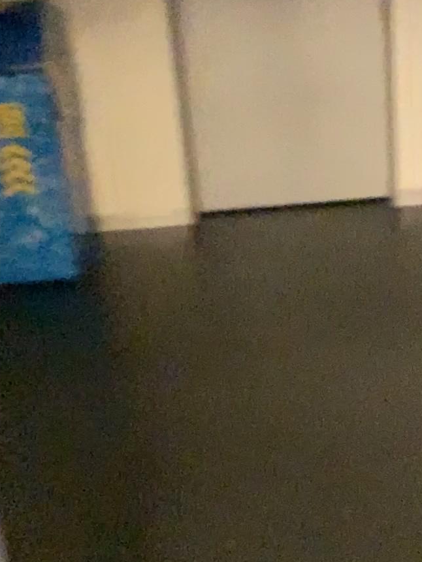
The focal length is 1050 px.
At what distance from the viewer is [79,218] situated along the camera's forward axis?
4.91 meters

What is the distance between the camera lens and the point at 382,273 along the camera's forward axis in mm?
4058

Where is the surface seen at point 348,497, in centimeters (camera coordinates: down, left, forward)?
(54, -34, 260)

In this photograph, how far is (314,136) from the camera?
192 inches

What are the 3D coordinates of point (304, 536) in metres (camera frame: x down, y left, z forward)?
(0.61, -0.22, 2.46)

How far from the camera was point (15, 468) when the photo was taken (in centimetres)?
290

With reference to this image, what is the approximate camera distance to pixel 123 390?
3318 mm

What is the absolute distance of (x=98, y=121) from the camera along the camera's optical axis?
4.76 metres

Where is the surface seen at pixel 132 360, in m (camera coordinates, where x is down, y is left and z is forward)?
(0.27, 0.26, 3.52)

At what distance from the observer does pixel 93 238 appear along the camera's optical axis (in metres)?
4.79

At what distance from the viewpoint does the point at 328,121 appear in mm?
4860

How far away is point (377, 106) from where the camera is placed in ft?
15.7
